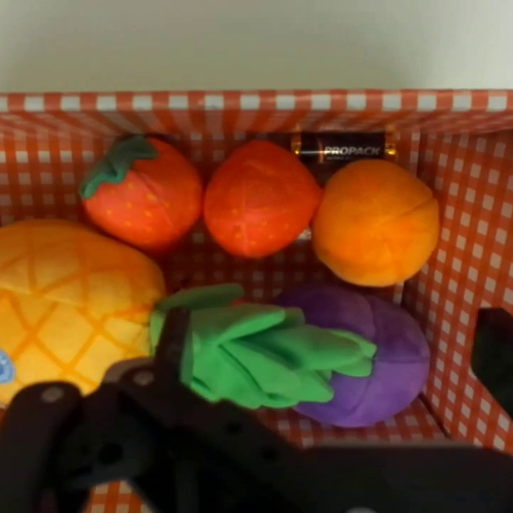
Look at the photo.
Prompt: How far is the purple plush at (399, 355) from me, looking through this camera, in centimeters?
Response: I'd estimate 23.1 centimeters.

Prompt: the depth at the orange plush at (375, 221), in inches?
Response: That's 8.7 inches.

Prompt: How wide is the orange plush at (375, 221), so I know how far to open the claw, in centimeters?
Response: About 5.4 centimeters, judging by the image.

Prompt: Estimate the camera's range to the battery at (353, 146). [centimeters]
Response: Somewhere near 24.0 centimeters.

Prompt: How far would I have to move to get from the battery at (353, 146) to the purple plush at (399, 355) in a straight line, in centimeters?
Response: Best guess: 9.7 centimeters.

